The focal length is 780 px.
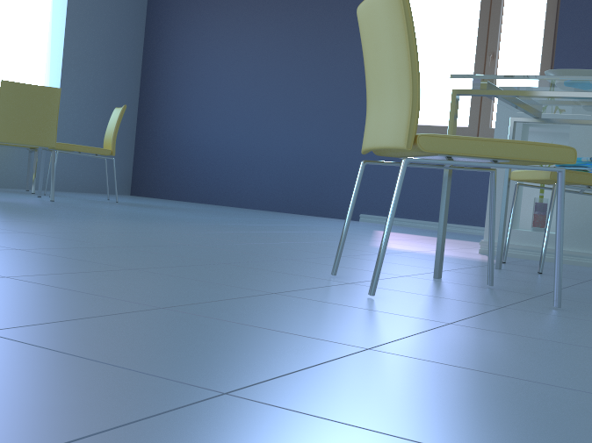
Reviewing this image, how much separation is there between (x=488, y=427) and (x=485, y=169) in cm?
140

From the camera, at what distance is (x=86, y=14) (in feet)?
22.8

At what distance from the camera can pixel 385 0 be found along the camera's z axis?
1741 mm

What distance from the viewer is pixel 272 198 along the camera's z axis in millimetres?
6838

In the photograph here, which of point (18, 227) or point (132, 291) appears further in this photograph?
point (18, 227)

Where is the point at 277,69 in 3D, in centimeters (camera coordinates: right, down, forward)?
(-16, -133, 682)

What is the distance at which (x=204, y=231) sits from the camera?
3.41 meters

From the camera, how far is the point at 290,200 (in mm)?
6743

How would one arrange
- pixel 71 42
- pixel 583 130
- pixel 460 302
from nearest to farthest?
1. pixel 460 302
2. pixel 583 130
3. pixel 71 42

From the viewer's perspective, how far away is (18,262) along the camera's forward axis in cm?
177

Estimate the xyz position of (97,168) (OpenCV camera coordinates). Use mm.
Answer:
(-1828, -486, 7266)

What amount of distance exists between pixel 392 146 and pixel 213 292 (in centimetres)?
53

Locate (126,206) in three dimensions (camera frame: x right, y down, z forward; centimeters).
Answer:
(-110, -10, 513)

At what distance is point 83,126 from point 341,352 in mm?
6371

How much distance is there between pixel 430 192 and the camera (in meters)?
6.08

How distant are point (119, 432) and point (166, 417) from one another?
0.20 feet

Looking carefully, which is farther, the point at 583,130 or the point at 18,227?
the point at 583,130

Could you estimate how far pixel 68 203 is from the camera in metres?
4.88

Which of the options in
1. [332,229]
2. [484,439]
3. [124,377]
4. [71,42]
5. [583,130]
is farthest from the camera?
[71,42]

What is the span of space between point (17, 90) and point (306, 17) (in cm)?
280

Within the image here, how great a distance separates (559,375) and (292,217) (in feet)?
16.3

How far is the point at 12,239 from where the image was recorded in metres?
2.27

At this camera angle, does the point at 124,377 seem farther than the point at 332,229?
No
